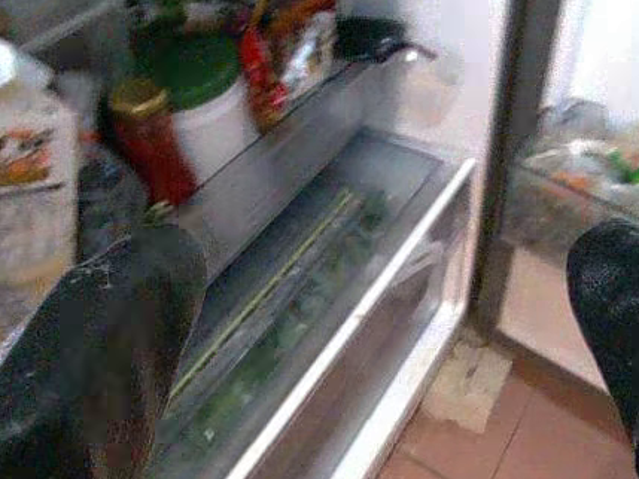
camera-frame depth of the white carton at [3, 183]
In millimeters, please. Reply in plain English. The range from the camera to the white carton at [3, 183] is 331 millimeters.
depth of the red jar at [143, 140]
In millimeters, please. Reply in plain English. The range from the camera to the red jar at [143, 140] is 426 millimeters.
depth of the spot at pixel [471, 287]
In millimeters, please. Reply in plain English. The range from the camera to the spot at pixel [471, 287] is 815 millimeters.
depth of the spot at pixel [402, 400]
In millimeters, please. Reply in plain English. The range from the camera to the spot at pixel [402, 400] is 771 millimeters.
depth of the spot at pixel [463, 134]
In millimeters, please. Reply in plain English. The range from the camera to the spot at pixel [463, 134] is 631 millimeters.
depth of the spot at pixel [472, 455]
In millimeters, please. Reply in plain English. The range from the camera to the spot at pixel [472, 455] is 813 millimeters.
